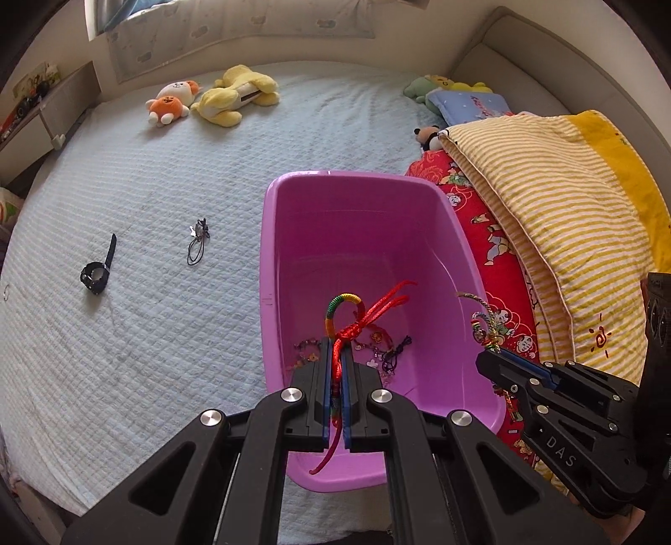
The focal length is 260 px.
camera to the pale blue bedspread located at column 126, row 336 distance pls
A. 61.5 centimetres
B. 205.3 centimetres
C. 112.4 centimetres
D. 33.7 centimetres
D
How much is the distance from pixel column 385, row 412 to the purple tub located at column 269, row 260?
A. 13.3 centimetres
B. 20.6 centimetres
B
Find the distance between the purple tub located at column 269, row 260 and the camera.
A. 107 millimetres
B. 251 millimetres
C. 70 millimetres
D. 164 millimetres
B
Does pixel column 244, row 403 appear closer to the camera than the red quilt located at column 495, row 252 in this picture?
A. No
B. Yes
A
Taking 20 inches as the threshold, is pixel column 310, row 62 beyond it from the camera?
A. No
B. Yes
B
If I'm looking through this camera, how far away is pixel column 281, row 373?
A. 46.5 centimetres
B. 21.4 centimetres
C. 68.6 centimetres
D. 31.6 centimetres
B
